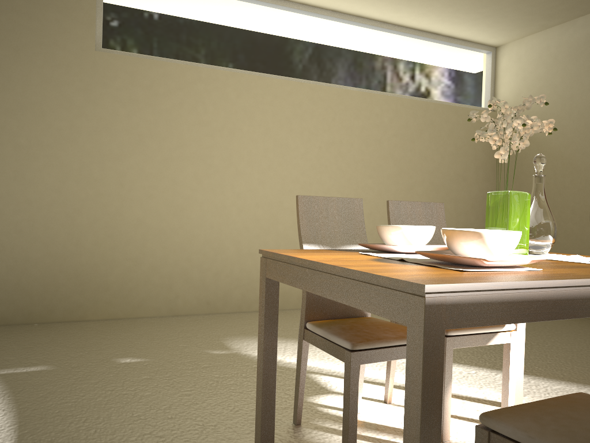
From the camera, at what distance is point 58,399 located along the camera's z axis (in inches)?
97.3

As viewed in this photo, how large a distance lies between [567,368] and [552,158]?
9.23 feet

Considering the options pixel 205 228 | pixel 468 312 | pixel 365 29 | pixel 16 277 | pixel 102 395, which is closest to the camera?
pixel 468 312

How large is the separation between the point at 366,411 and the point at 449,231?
1.28 m

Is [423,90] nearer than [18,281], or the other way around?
[18,281]

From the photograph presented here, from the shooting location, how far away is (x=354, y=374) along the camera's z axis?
185 cm

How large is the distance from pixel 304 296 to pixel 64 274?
8.80 feet

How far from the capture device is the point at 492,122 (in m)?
1.93

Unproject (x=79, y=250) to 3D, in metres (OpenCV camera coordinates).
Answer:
(-1.75, 0.24, 4.14)

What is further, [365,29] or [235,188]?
[365,29]

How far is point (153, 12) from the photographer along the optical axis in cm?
445

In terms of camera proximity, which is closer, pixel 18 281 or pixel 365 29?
pixel 18 281

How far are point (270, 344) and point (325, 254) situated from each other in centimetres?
42

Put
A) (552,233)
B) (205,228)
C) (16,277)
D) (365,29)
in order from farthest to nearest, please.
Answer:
1. (365,29)
2. (205,228)
3. (16,277)
4. (552,233)

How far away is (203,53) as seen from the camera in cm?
464

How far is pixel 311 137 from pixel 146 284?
6.81 ft

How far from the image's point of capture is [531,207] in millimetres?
2155

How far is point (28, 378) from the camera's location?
2.75m

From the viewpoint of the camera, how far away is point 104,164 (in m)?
4.21

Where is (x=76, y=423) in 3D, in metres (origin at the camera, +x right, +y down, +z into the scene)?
(-0.94, 0.87, 2.21)

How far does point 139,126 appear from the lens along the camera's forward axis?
14.2ft

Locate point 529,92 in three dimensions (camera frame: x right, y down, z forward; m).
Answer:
(2.60, -1.43, 5.66)

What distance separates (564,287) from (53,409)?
2.19 m
